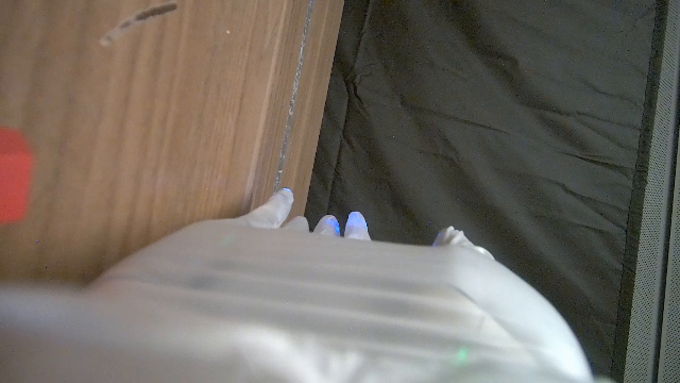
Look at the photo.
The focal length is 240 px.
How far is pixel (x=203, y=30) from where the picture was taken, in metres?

0.111 m

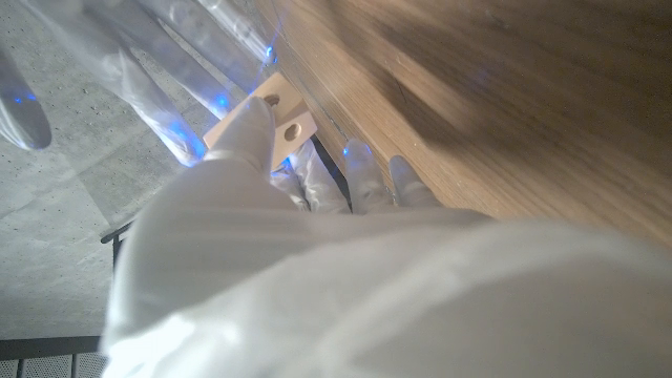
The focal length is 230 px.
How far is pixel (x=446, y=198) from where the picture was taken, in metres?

0.218 m

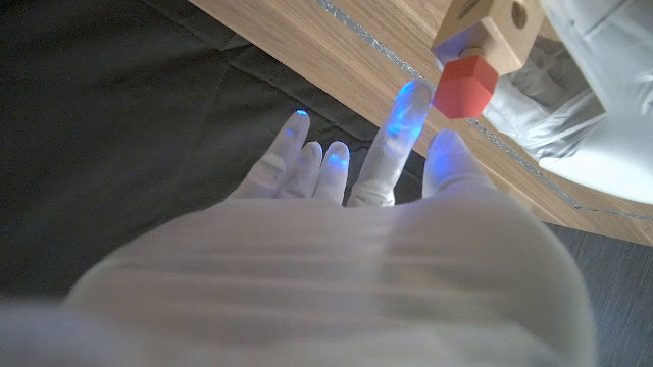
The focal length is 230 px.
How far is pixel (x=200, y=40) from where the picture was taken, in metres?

0.474 m

